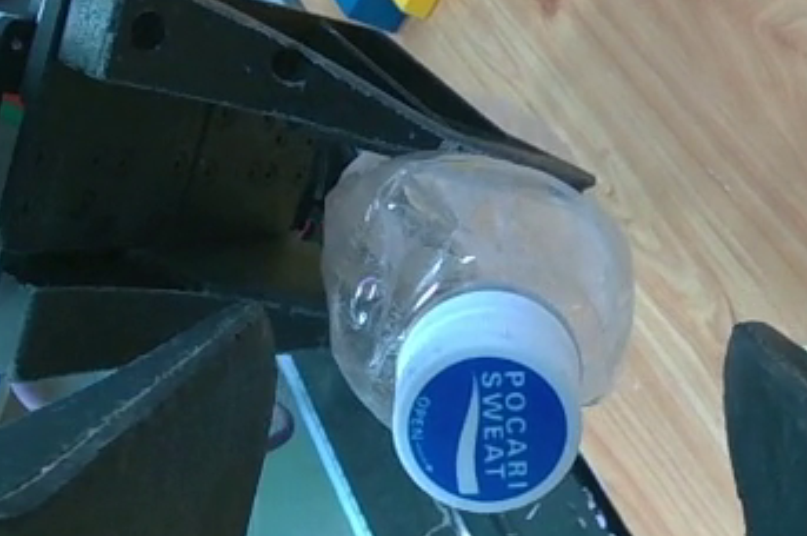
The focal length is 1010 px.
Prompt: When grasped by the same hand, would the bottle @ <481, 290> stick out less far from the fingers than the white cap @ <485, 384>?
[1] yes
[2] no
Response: [2] no

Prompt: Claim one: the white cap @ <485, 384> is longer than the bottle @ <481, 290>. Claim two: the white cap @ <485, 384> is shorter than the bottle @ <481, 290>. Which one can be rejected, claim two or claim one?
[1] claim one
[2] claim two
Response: [1] claim one

